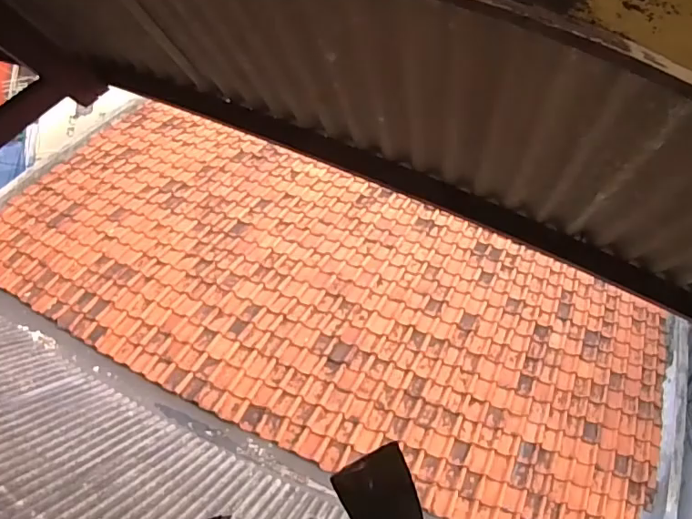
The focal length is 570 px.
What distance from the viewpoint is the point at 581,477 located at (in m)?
3.751

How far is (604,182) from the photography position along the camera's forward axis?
88.0 centimetres

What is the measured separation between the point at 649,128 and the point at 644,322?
510.8 cm

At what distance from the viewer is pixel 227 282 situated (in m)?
4.650

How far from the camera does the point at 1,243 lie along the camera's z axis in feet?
14.743

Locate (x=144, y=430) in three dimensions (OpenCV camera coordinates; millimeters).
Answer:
(-1284, 1073, 3293)

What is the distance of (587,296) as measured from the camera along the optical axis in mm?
5101

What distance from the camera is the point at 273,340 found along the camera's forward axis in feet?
13.938

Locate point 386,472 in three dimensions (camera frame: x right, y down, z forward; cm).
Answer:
(2.8, 15.0, 37.8)

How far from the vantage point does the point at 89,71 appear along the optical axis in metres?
1.304

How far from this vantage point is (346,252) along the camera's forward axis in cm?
515.2

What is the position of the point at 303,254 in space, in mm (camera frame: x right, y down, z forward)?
(-377, -46, 4973)

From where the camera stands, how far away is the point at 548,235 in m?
1.286
